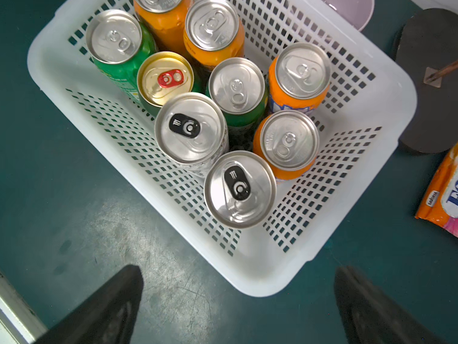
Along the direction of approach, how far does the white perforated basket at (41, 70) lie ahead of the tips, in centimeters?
16.7 centimeters

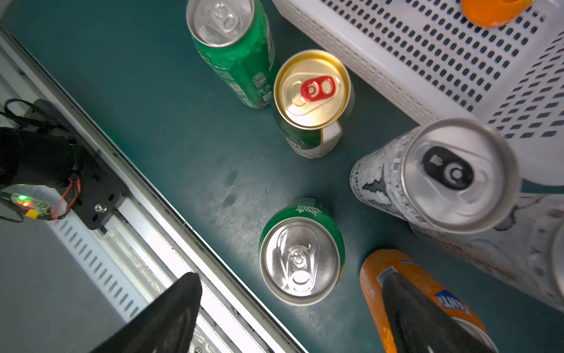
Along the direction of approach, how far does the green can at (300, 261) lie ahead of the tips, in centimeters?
3.2 centimeters

